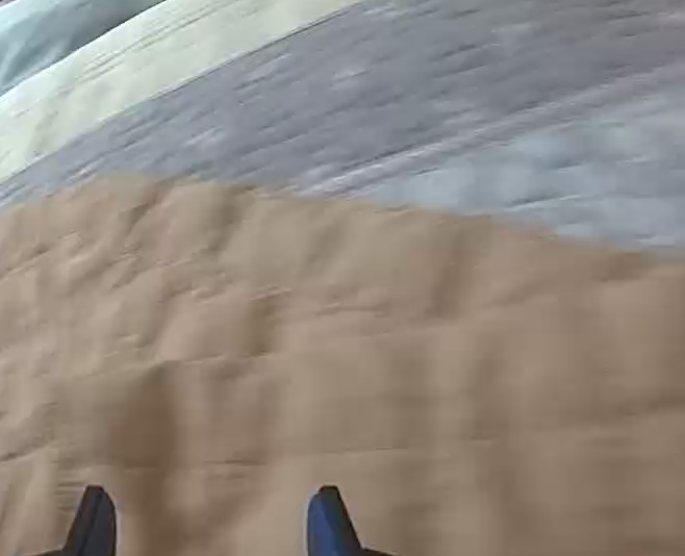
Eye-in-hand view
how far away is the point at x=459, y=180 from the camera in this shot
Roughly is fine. 27 cm
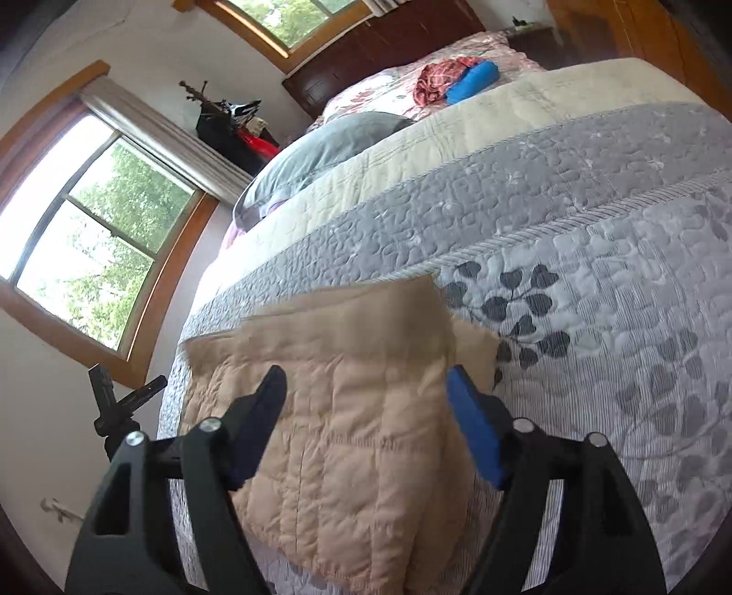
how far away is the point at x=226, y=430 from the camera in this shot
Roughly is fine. 7 cm
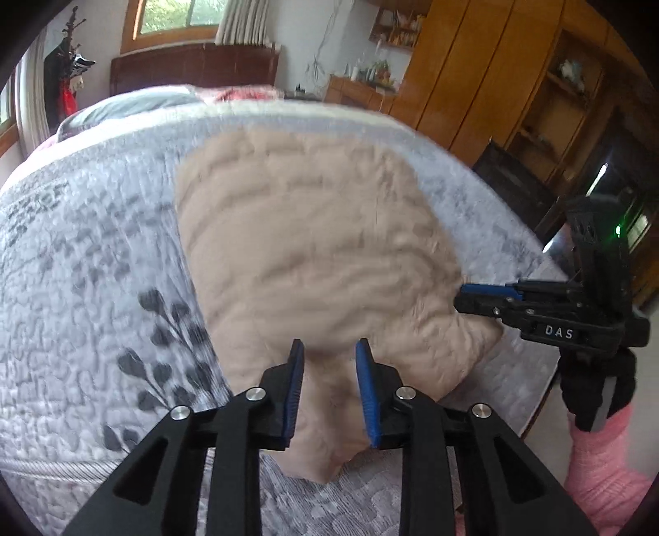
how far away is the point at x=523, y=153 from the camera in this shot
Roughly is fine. 114 cm
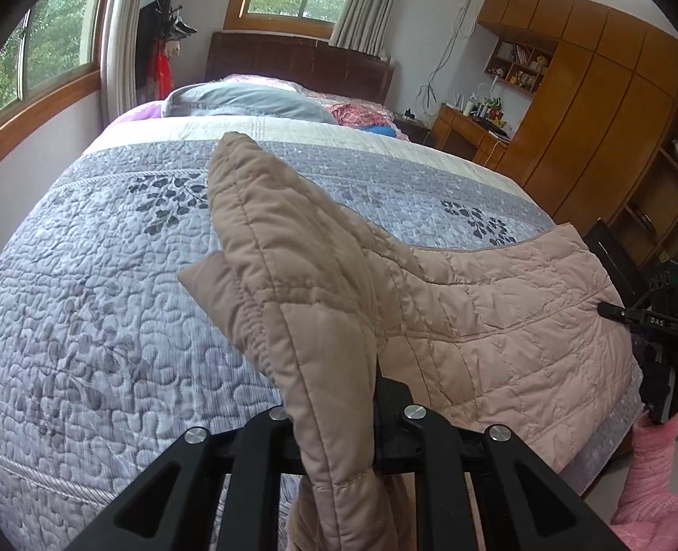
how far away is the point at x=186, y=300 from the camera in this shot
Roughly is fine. 26 cm
